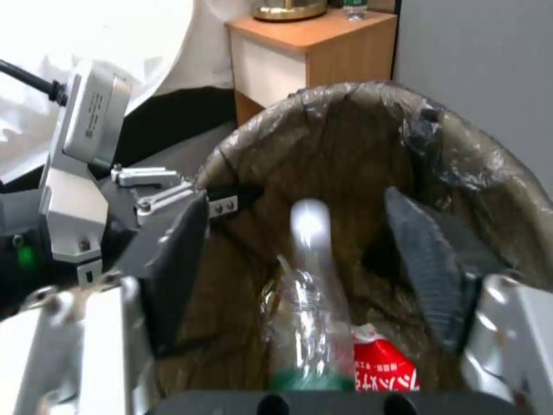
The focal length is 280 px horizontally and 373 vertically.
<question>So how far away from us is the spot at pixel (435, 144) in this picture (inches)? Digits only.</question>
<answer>7.4</answer>
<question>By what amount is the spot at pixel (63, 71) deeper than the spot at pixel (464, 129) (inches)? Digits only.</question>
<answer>16.8</answer>
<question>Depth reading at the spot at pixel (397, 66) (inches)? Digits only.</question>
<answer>29.9</answer>
